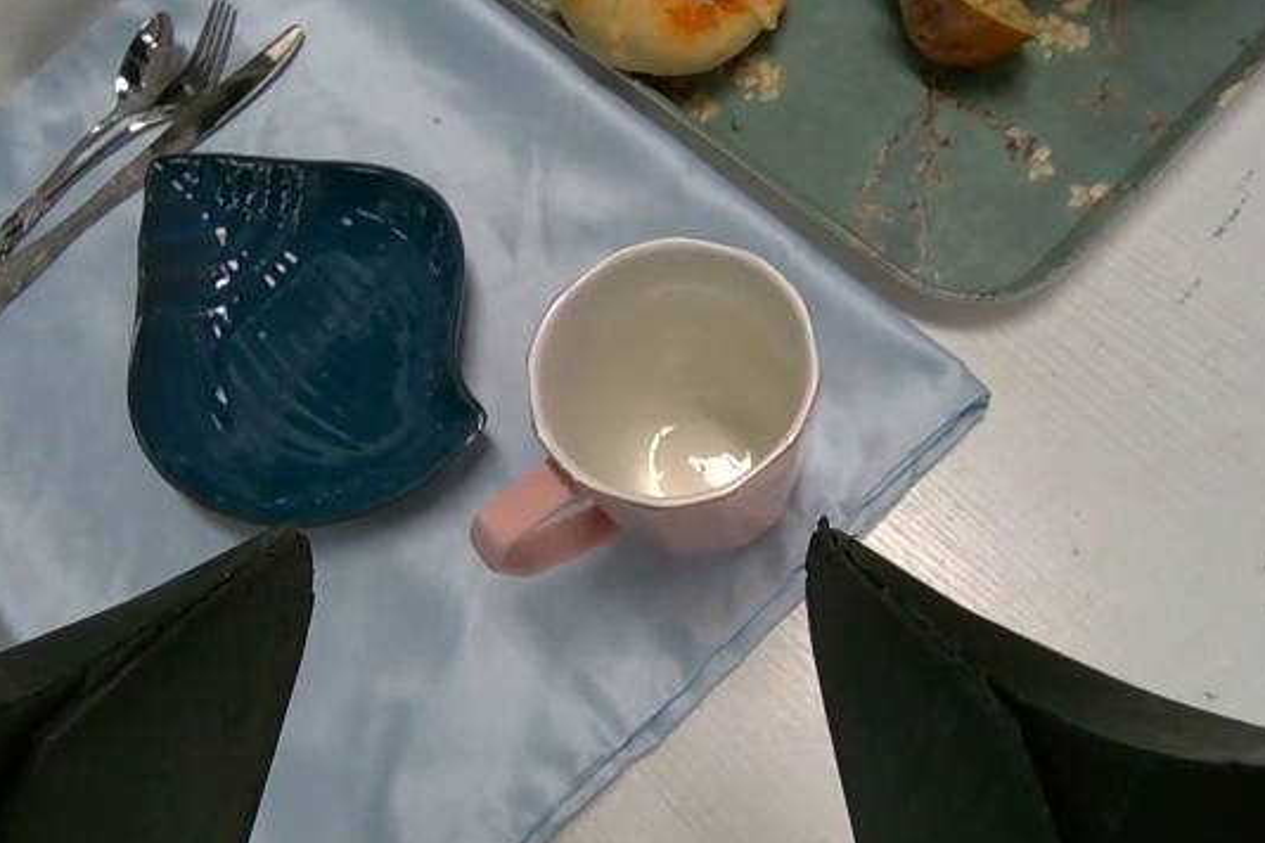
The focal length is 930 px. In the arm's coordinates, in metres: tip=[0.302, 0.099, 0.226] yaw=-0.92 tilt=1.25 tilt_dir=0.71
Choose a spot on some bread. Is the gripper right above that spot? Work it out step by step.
Bread: at (967, 17)
Where the gripper would land: (674, 685)
Error right in the picture: about 0.123 m
Error up in the picture: about 0.244 m
Picture right, in the arm's axes = (cos(yaw), sin(yaw)) = (cos(-0.92), sin(-0.92)) = (0.606, -0.796)
Picture up, in the arm's axes = (-sin(yaw), cos(yaw)) = (0.796, 0.606)
Move = error right * picture right + error up * picture up = 0.123 * (0.606, -0.796) + 0.244 * (0.796, 0.606) = (0.269, 0.050) m
Goal = tip + move = (0.302, 0.099) + (0.269, 0.050) = (0.571, 0.149) m
Distance to move = sqrt(0.269^2 + 0.050^2) = 0.274 m
Lined up (within 0.02 m)? 0.274 >= 0.02, so no
